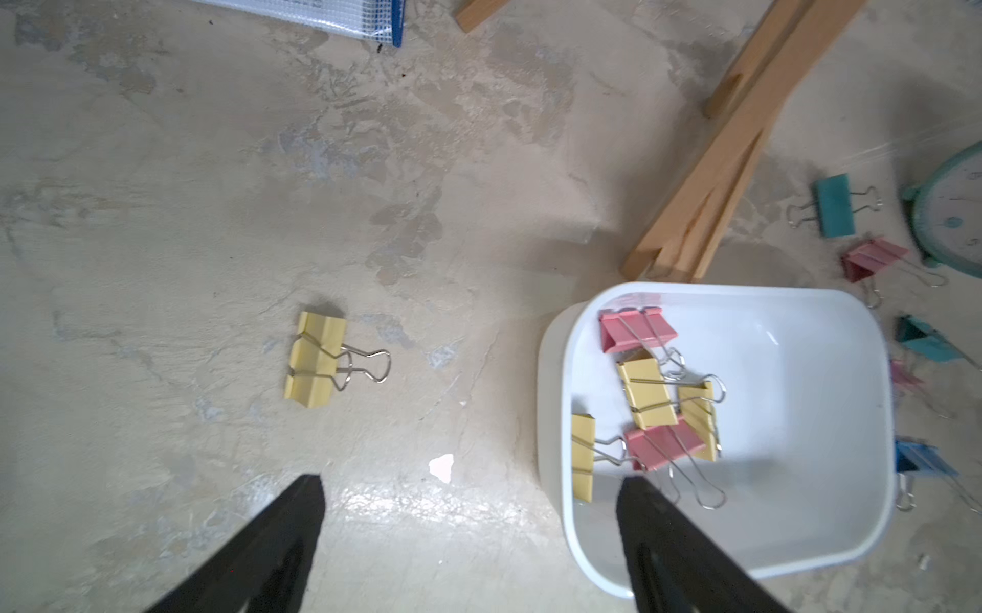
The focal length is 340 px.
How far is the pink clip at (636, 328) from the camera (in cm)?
27.0
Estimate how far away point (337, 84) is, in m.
0.23
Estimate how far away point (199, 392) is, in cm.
20.1
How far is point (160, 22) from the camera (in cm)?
20.6
